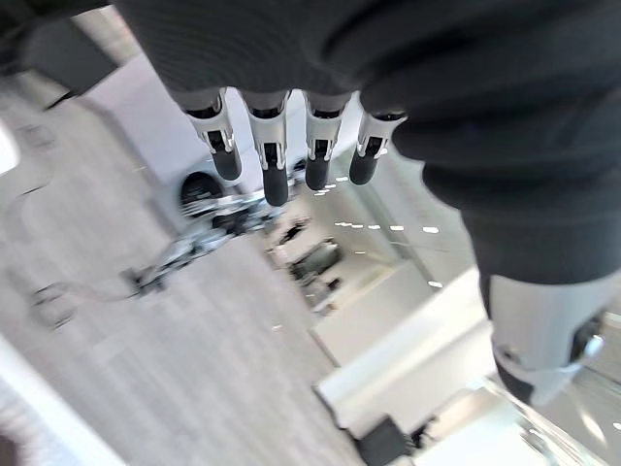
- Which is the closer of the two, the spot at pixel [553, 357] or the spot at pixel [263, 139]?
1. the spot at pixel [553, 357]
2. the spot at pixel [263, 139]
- 1
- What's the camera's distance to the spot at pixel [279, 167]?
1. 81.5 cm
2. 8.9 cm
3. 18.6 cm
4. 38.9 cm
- 3
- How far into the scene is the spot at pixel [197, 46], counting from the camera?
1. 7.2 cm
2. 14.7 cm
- 1
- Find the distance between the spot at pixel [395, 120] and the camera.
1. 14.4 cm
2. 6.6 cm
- 1
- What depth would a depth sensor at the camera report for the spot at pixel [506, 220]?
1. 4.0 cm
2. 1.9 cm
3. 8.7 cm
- 3
